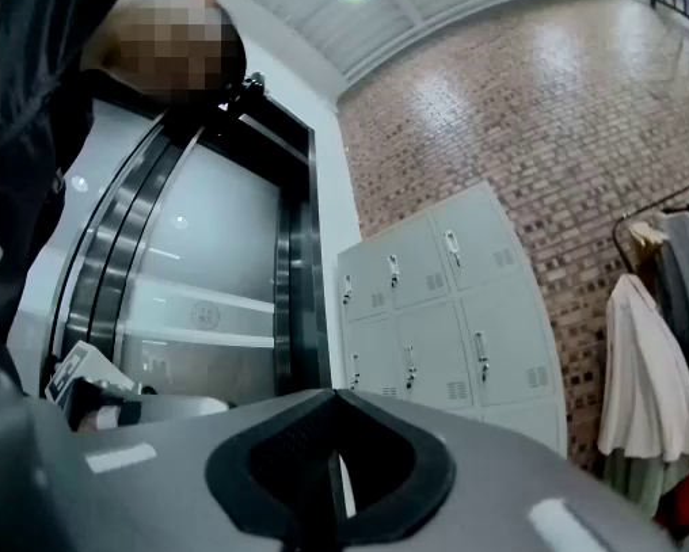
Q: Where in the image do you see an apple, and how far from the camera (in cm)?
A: I can't spot any apple.
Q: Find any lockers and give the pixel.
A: (x=448, y=320)
